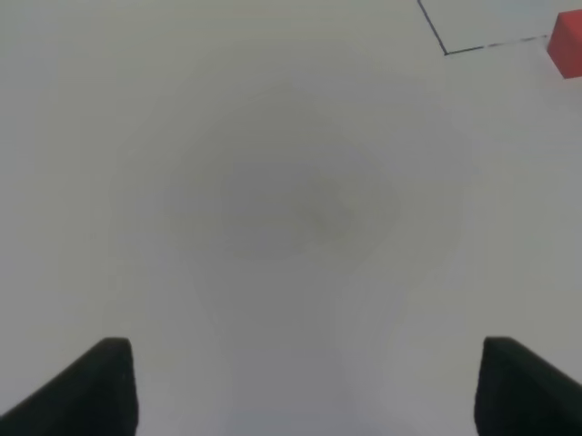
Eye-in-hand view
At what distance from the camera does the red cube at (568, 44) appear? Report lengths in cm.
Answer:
47.5 cm
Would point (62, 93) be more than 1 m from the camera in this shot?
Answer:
nope
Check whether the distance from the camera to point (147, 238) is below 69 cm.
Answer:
yep
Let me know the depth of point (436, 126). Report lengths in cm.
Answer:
46.8 cm
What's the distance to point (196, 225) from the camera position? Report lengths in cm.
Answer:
42.8 cm
